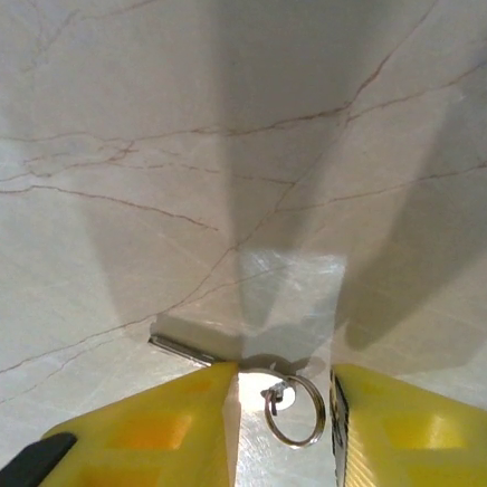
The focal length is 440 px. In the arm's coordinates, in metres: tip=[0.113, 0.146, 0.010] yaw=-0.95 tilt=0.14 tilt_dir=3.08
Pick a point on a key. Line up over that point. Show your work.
Key: pixel (188, 350)
Where the gripper would land: (285, 373)
Gap right in the image ≈ -0.021 m
Gap up in the image ≈ 0.005 m
Image right, in the arm's axes = (cos(yaw), sin(yaw)) = (cos(-0.95), sin(-0.95)) = (0.582, -0.813)
Image up, in the arm's axes = (-sin(yaw), cos(yaw)) = (0.813, 0.582)
Move = gap right · image right + gap up · image up = -0.021 · (0.582, -0.813) + 0.005 · (0.813, 0.582) = (-0.008, 0.020) m
New position = tip + move = (0.113, 0.146) + (-0.008, 0.020) = (0.105, 0.166) m
Length of the move = √((-0.008)² + 0.020²) = 0.022 m
Lined up already (within 0.02 m)? 0.022 ≥ 0.02, so no
